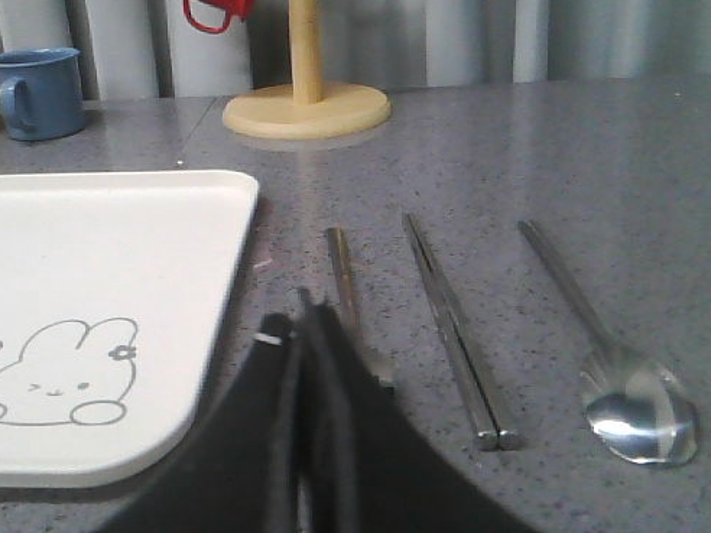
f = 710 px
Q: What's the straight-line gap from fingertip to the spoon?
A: 19.7 cm
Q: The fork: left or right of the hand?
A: Right
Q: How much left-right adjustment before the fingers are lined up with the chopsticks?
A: Right by 6.8 cm
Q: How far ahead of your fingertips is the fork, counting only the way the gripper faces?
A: 20.3 cm
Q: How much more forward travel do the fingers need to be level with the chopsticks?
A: 16.7 cm
